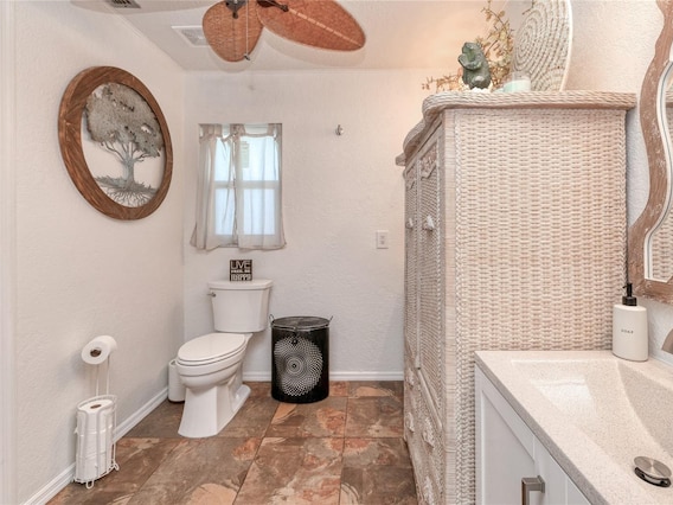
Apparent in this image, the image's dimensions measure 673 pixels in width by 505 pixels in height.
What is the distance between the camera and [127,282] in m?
2.07

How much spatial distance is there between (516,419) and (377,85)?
2.50 meters

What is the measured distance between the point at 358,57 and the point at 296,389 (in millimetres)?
2298

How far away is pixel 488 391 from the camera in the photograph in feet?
3.13

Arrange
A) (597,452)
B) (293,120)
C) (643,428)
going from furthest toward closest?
(293,120) > (643,428) > (597,452)

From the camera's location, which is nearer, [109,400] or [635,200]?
[635,200]

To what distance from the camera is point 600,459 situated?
559mm

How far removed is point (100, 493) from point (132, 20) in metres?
2.45

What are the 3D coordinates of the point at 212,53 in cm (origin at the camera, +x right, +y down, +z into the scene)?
(-85, -136, 244)

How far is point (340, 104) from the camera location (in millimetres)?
2722

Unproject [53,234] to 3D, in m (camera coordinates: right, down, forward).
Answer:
(-1.26, -0.08, 1.57)

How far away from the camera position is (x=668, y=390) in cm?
81

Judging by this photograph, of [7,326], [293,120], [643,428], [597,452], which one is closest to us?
[597,452]

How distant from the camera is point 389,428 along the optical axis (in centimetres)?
211

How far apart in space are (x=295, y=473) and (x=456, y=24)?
2.55 m

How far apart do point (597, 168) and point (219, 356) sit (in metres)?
1.88

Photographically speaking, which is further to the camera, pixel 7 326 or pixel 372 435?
pixel 372 435

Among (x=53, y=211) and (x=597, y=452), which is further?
(x=53, y=211)

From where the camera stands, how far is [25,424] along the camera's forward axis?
1.42 m

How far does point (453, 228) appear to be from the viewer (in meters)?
1.09

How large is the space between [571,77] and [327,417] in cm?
209

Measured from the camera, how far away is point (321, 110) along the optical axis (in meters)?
2.72

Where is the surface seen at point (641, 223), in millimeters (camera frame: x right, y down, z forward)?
(841, -80, 1036)
